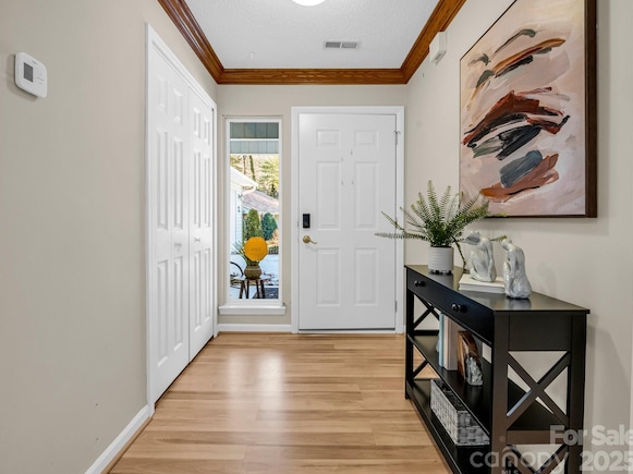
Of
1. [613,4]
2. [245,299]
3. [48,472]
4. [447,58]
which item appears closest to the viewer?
[613,4]

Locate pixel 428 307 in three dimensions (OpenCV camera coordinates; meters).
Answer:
(0.63, 0.40, 2.16)

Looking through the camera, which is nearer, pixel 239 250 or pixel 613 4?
pixel 613 4

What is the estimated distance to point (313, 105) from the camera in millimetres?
3574

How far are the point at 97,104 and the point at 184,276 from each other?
1.40m

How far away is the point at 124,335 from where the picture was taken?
1.87 m

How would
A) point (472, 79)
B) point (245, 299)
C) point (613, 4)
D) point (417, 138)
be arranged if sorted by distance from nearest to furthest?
point (613, 4), point (472, 79), point (417, 138), point (245, 299)

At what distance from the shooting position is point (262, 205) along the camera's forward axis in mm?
4195

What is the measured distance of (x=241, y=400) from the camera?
2342 mm

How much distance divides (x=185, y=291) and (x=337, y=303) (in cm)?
149

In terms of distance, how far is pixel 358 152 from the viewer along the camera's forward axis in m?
3.61

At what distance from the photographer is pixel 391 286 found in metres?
3.68

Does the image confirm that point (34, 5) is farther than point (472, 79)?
No

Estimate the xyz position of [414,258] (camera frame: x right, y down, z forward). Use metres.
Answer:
(0.86, 0.19, 3.37)

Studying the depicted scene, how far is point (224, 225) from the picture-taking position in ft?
12.0

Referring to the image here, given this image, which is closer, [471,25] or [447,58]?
[471,25]

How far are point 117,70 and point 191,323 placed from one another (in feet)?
5.99

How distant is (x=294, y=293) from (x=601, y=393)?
2.71 meters

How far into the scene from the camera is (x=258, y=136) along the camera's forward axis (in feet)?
12.9

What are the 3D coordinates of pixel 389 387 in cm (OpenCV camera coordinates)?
(48, 99, 255)

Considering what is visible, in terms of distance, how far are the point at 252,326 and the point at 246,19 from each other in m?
2.61

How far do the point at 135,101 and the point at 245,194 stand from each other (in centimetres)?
225

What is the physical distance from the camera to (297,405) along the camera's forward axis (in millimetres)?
2284
